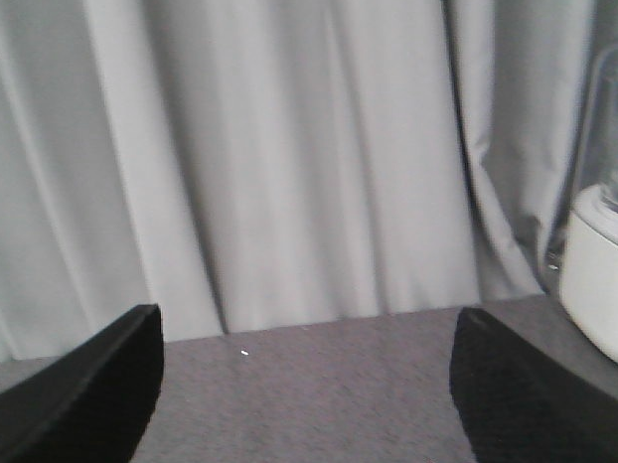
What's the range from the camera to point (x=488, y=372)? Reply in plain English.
Roughly 3.9 inches from the viewpoint.

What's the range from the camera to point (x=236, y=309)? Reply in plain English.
Roughly 29.3 inches from the viewpoint.

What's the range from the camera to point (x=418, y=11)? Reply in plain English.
Roughly 19.5 inches from the viewpoint.

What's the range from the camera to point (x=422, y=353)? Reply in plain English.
Roughly 25.4 inches from the viewpoint.

